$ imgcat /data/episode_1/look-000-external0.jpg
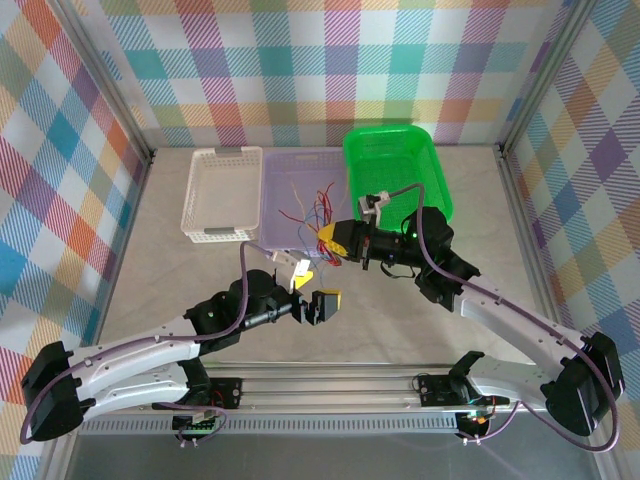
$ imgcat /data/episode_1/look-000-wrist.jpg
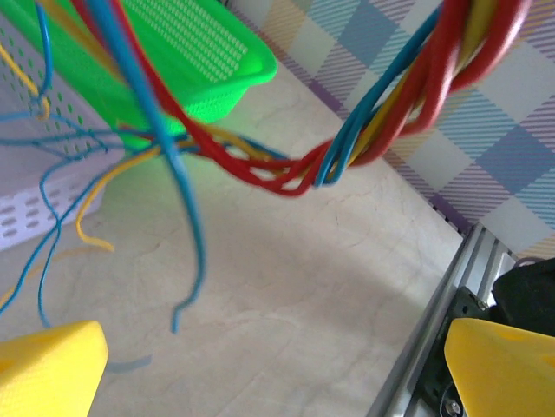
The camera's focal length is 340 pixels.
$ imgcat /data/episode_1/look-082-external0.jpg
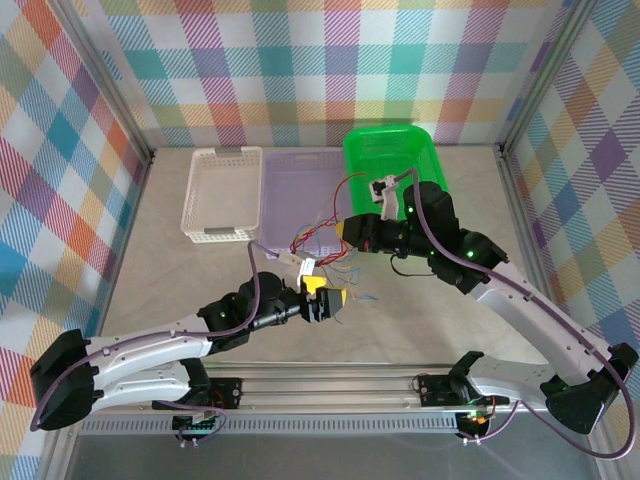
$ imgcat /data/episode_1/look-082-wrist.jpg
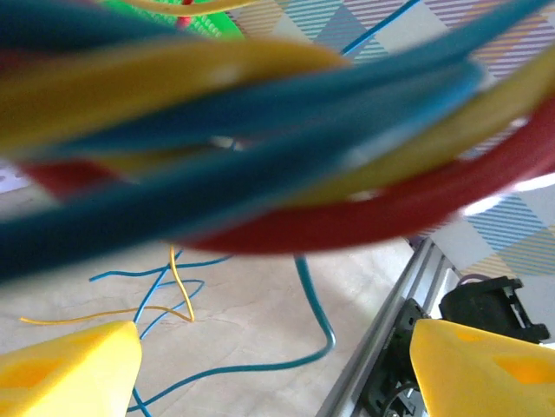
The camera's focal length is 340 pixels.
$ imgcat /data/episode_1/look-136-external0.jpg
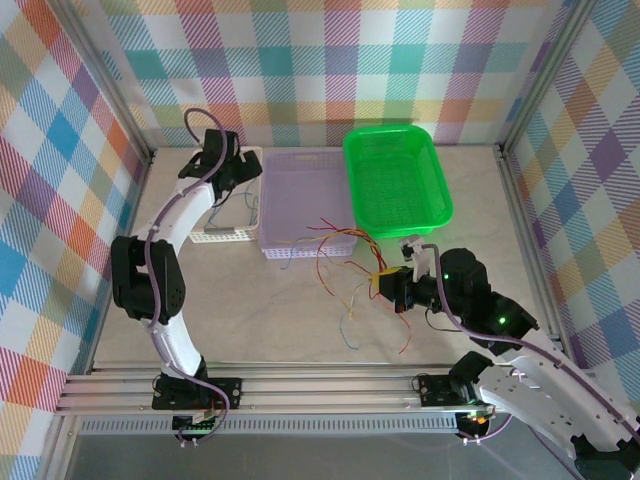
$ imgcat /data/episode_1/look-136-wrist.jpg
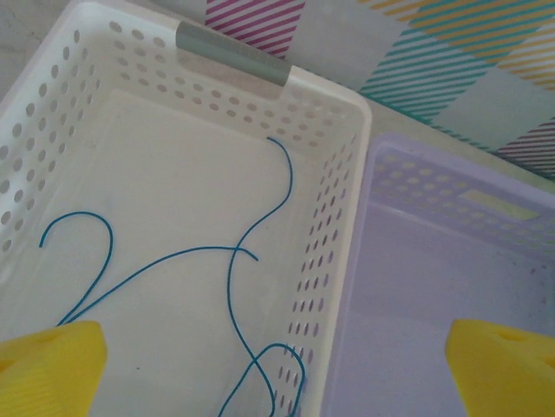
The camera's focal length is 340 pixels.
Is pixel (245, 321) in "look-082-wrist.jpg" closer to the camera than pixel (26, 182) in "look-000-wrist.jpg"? no
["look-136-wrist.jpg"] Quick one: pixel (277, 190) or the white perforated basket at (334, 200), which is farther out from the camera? pixel (277, 190)
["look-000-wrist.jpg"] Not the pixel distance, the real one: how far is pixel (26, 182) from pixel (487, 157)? ~656 millimetres
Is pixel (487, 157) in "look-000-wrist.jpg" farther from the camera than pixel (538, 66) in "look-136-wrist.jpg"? yes
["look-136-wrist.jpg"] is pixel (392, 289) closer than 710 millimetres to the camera yes
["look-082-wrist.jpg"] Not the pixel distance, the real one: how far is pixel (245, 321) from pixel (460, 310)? ~211 millimetres
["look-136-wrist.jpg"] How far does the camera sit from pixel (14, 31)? ~286 millimetres
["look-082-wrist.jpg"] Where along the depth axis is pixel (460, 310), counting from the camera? ~333 millimetres
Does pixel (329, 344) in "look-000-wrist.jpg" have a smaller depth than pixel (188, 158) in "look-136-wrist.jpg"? no
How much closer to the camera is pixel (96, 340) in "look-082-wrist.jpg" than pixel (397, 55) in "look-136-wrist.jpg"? 237 millimetres
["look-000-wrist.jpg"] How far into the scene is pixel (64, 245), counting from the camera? ~274 millimetres
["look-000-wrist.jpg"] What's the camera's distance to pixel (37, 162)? ~305 millimetres
